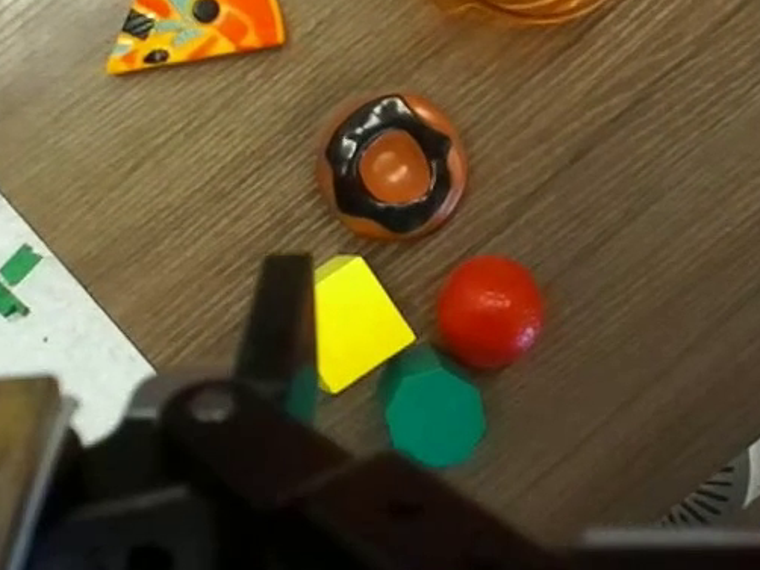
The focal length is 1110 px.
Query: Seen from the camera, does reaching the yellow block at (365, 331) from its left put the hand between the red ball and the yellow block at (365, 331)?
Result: No
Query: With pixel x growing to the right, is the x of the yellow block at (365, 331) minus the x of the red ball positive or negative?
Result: Negative
